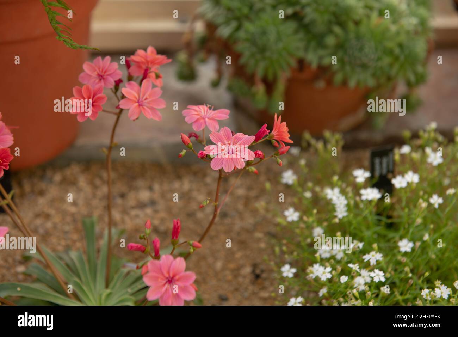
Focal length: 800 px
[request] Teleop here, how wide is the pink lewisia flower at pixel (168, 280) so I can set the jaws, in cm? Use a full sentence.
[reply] A grasp on the pink lewisia flower at pixel (168, 280) requires a jaw opening of about 3.6 cm.
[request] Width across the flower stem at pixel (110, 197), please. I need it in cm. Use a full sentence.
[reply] To grasp the flower stem at pixel (110, 197), the gripper must open about 0.3 cm.
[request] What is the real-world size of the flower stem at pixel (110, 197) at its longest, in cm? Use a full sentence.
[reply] The object referred to as the flower stem at pixel (110, 197) is roughly 13.3 cm long.
